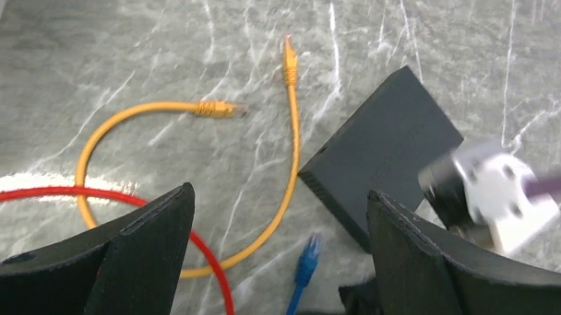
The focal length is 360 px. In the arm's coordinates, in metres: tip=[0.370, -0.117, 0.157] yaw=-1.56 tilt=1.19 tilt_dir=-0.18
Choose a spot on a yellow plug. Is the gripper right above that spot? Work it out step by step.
Yellow plug: at (290, 58)
Going straight down, the gripper lands at: (205, 220)
Error right in the image ≈ 0.055 m
Error up in the image ≈ 0.138 m
Image right, in the arm's axes = (cos(yaw), sin(yaw)) = (cos(-1.56), sin(-1.56)) = (0.011, -1.000)
Image up, in the arm's axes = (-sin(yaw), cos(yaw)) = (1.000, 0.011)
Move = error right · image right + error up · image up = 0.055 · (0.011, -1.000) + 0.138 · (1.000, 0.011) = (0.139, -0.053) m
New position = tip + move = (0.370, -0.117) + (0.139, -0.053) = (0.509, -0.170) m
Length of the move = √(0.139² + (-0.053)²) = 0.149 m
Lined up (within 0.02 m)? 0.149 ≥ 0.02, so no
